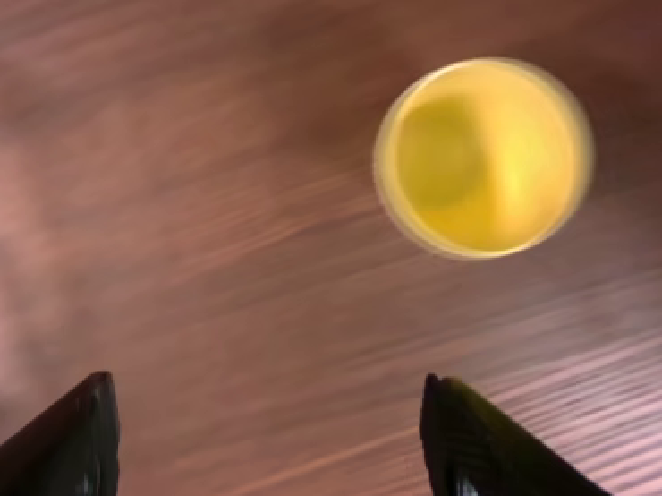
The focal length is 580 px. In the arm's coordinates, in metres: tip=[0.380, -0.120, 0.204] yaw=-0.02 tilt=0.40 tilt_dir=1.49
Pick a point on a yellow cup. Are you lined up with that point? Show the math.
Yellow cup: at (482, 153)
Going straight down, the gripper lands at: (275, 243)
Error right in the picture ≈ 0.105 m
Error up in the picture ≈ 0.048 m
Picture right, in the arm's axes = (cos(yaw), sin(yaw)) = (cos(-0.02), sin(-0.02)) = (1.000, -0.020)
Picture up, in the arm's axes = (-sin(yaw), cos(yaw)) = (0.020, 1.000)
Move = error right × picture right + error up × picture up = 0.105 × (1.000, -0.020) + 0.048 × (0.020, 1.000) = (0.106, 0.046) m
New position = tip + move = (0.380, -0.120) + (0.106, 0.046) = (0.486, -0.074) m
Length of the move = √(0.106² + 0.046²) = 0.116 m
Lined up (within 0.02 m)? 0.116 ≥ 0.02, so no
